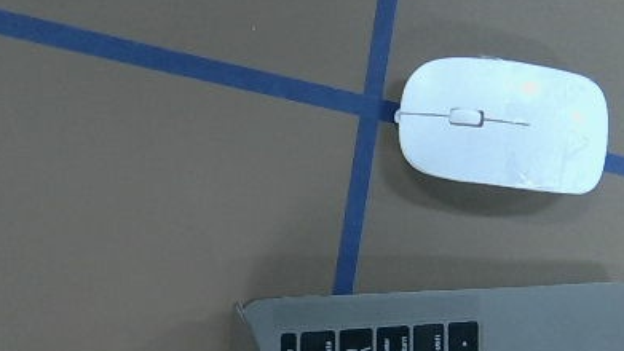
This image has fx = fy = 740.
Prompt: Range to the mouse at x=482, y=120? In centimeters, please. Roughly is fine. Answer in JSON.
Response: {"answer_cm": 34}

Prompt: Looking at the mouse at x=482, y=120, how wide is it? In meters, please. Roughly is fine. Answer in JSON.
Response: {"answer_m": 0.06}

